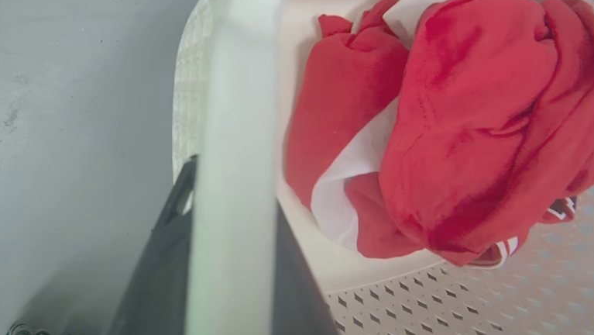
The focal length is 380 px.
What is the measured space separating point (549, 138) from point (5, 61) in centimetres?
45.2

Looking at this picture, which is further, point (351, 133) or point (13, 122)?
point (13, 122)

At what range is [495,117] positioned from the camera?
22.1 cm

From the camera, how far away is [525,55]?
8.53 inches

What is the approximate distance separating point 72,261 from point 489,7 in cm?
45.7

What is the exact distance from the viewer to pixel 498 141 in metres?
0.23

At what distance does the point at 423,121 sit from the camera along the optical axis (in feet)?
0.71

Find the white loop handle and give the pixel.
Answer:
[235,106]

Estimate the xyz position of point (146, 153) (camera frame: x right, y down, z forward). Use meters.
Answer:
(-0.175, -0.015, 0.423)

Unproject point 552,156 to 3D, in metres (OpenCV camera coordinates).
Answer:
(0.133, -0.006, 0.221)

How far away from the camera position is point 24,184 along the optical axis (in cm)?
36.8

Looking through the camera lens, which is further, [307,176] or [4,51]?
[4,51]

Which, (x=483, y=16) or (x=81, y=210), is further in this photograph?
(x=81, y=210)

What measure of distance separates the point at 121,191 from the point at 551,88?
0.40 m

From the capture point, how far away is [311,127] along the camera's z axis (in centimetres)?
24.0

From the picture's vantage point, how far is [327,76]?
0.24 m

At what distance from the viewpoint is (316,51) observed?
23.9cm

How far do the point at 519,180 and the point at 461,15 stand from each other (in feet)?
0.31
